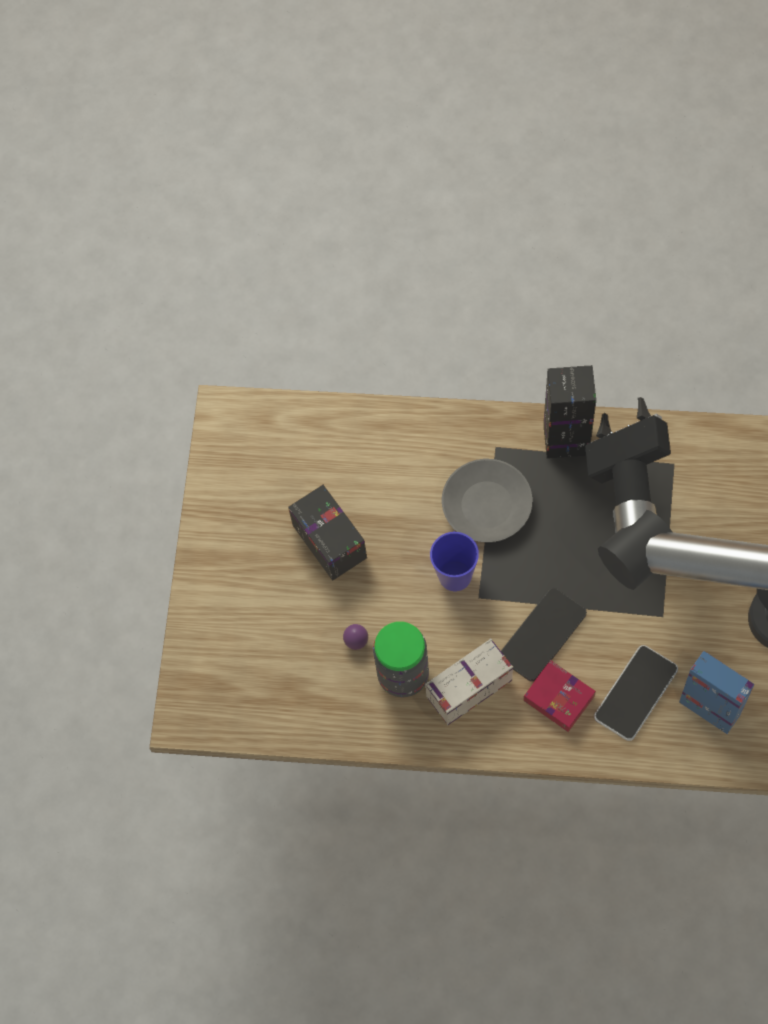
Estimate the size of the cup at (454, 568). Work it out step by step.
Physical size ~ 9.8 cm
Opposite edges: (454, 532), (454, 590)
Apparent size = 590 - 532 = 58 px
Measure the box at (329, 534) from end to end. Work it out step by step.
Physical size ~ 14.3 cm
Opposite edges: (302, 497), (352, 566)
Apparent size = sqrt((352 - 302)**2 + (566 - 497)**2) = 85 px
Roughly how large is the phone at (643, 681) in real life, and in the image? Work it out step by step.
Physical size ~ 15.3 cm
Opposite edges: (611, 730), (661, 655)
Apparent size = sqrt((661 - 611)**2 + (730 - 655)**2) = 90 px
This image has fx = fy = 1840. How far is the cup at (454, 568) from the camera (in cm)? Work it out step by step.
Distance = focal length * physical size / apparent size = 1840 * 9.8 / 58 = 310.9 cm
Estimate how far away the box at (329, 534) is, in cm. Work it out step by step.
Distance = focal length * physical size / apparent size = 1840 * 14.3 / 85 = 309.6 cm
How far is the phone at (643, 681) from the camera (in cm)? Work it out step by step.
Distance = focal length * physical size / apparent size = 1840 * 15.3 / 90 = 312.8 cm
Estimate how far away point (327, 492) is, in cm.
308.9
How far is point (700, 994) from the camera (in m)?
3.645
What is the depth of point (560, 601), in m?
3.077
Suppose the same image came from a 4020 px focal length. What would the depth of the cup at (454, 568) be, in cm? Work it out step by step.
Distance = focal length * physical size / apparent size = 4020 * 9.8 / 58 = 679.2 cm
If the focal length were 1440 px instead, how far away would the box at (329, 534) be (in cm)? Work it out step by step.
Distance = focal length * physical size / apparent size = 1440 * 14.3 / 85 = 242.3 cm
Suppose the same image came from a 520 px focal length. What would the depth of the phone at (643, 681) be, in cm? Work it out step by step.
Distance = focal length * physical size / apparent size = 520 * 15.3 / 90 = 88.4 cm
